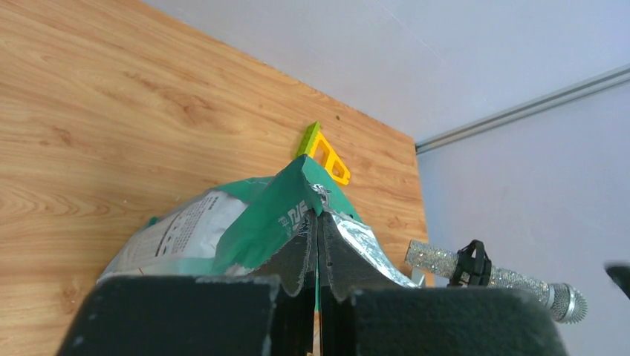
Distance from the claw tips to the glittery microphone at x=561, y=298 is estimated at 424mm.
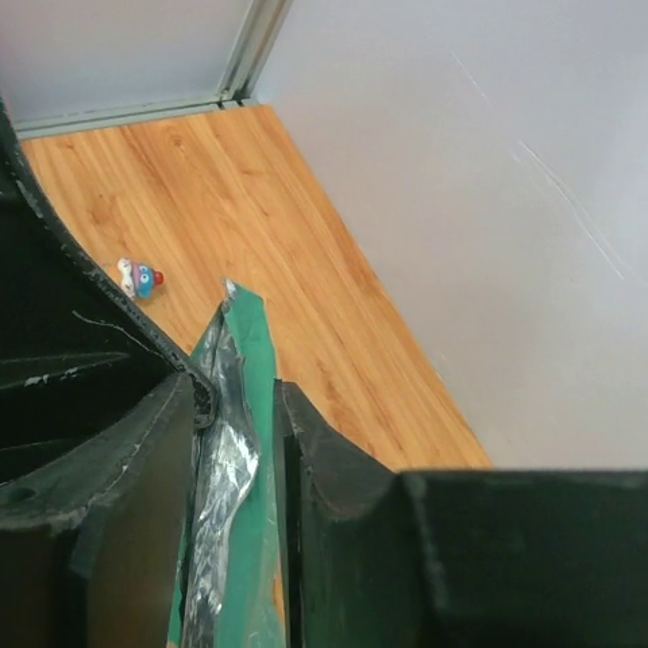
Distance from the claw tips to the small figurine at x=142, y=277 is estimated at 403mm.
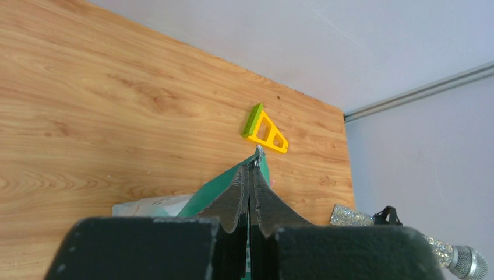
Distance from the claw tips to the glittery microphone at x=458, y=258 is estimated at 423mm.
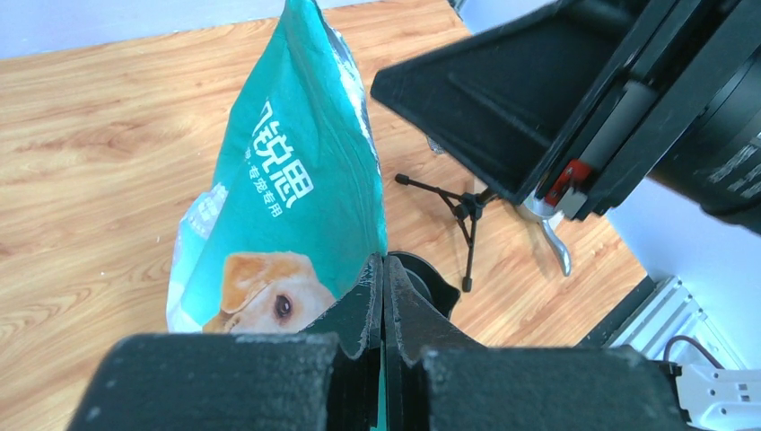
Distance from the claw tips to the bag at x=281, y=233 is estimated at 62mm.
